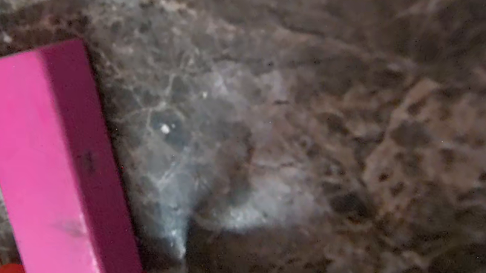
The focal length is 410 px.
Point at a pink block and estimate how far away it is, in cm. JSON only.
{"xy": [32, 93], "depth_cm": 9.1}
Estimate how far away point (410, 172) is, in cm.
7.4
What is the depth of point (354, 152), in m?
0.077
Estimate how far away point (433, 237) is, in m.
0.075
